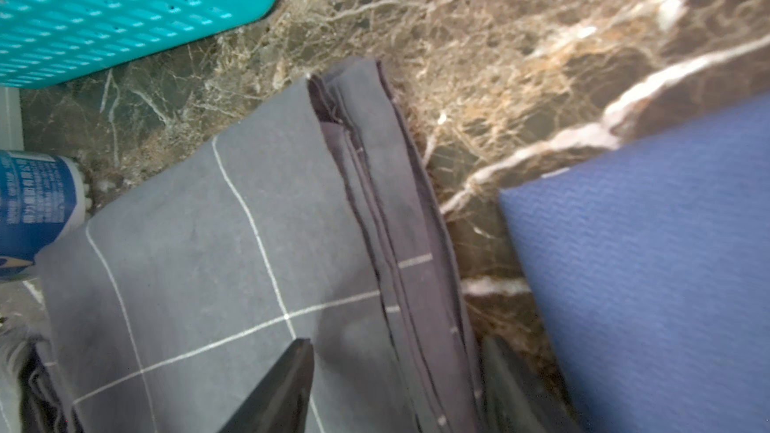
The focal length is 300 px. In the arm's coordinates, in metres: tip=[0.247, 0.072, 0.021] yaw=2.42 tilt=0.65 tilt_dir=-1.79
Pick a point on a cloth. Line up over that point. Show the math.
Cloth: at (665, 242)
Where the gripper would land: (394, 356)
Error right in the picture ≈ 0.070 m
Error up in the picture ≈ 0.037 m
Picture right, in the arm's axes = (cos(yaw), sin(yaw)) = (cos(2.42), sin(2.42)) = (-0.751, 0.661)
Picture up, in the arm's axes = (-sin(yaw), cos(yaw)) = (-0.661, -0.751)
Move = error right × picture right + error up × picture up = 0.070 × (-0.751, 0.661) + 0.037 × (-0.661, -0.751) = (-0.077, 0.018) m
New position = tip + move = (0.247, 0.072) + (-0.077, 0.018) = (0.170, 0.090) m
Distance to move = √((-0.077)² + 0.018²) = 0.079 m
Lined up before moving (within 0.02 m)? 0.079 ≥ 0.02, so no
